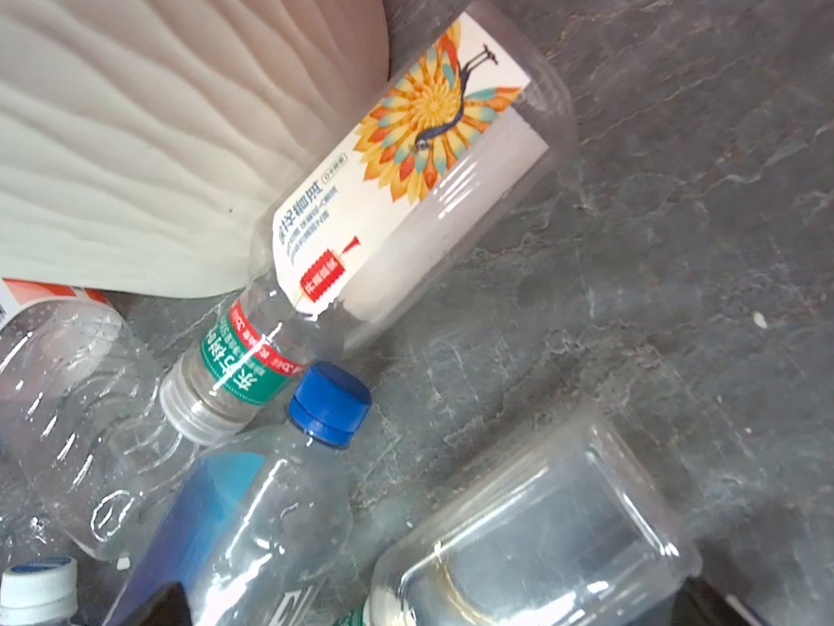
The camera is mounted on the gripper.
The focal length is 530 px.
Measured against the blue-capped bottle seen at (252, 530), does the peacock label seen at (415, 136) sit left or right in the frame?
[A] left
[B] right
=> B
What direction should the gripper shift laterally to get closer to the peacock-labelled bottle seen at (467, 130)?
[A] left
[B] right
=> B
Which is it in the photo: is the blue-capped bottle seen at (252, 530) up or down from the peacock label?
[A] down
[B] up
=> A
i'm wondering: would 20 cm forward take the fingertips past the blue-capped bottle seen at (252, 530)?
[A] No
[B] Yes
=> B
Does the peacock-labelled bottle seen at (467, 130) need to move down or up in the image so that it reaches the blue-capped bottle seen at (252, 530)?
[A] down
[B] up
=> A
